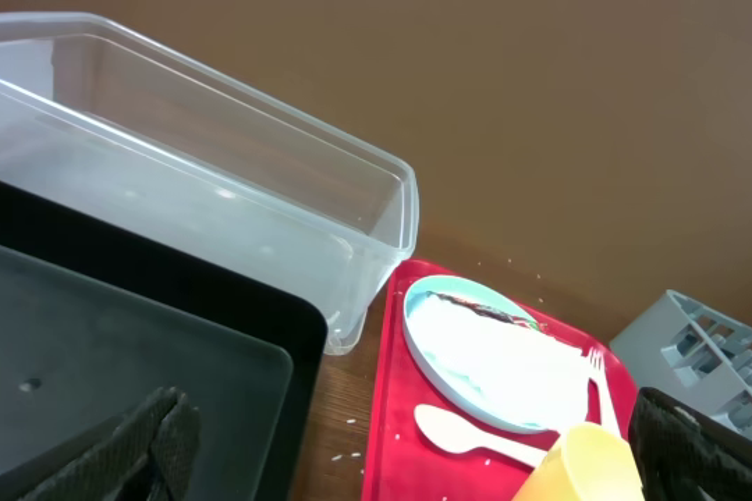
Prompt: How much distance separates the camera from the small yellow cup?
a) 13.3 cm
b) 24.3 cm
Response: b)

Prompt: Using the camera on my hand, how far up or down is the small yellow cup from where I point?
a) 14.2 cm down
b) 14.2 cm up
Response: a)

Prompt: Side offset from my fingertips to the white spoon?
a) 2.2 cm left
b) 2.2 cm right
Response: b)

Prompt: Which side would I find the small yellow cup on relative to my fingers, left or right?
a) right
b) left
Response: a)

